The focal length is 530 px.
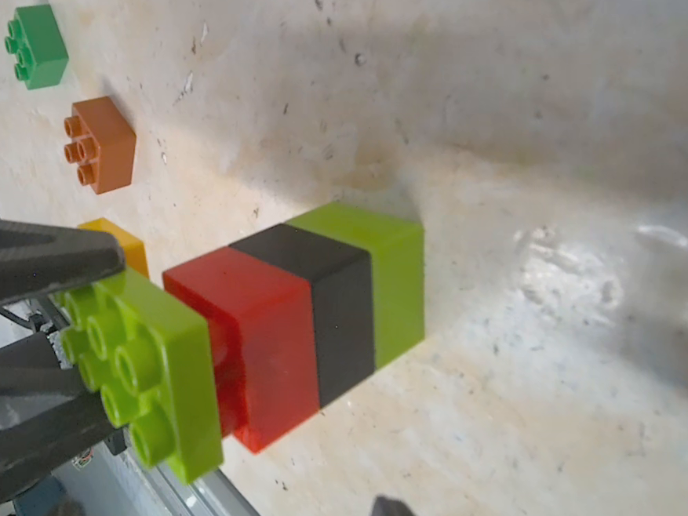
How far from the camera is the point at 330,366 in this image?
0.411ft

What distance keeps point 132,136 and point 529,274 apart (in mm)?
184

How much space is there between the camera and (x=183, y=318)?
96 mm

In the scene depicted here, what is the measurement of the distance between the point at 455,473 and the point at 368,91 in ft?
0.33

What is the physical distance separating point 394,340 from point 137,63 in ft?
0.52

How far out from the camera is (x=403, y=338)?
143mm

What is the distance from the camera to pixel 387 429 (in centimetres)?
17.3

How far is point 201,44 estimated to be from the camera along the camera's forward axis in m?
0.17

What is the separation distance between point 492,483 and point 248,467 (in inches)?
5.56

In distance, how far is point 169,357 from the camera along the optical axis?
0.09 metres

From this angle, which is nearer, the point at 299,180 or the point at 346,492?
the point at 299,180

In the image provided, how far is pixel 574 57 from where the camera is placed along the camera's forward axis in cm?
10.2

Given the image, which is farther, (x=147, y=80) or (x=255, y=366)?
(x=147, y=80)

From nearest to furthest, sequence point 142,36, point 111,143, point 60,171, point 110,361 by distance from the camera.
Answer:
point 110,361 < point 142,36 < point 111,143 < point 60,171

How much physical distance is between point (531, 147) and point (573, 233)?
1.7 centimetres

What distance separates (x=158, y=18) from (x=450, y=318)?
146mm

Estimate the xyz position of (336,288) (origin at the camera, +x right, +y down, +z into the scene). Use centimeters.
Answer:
(-0.3, 0.6, 12.1)

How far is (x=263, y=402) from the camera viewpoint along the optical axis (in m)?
0.11

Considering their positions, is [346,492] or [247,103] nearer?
[247,103]

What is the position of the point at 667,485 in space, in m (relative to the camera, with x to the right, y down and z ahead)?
(0.059, 0.039, 0.119)

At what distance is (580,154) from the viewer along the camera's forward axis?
0.11m

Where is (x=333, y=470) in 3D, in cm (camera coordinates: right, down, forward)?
(-0.7, 7.3, 20.5)

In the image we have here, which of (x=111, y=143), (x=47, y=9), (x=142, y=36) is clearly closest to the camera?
(x=142, y=36)
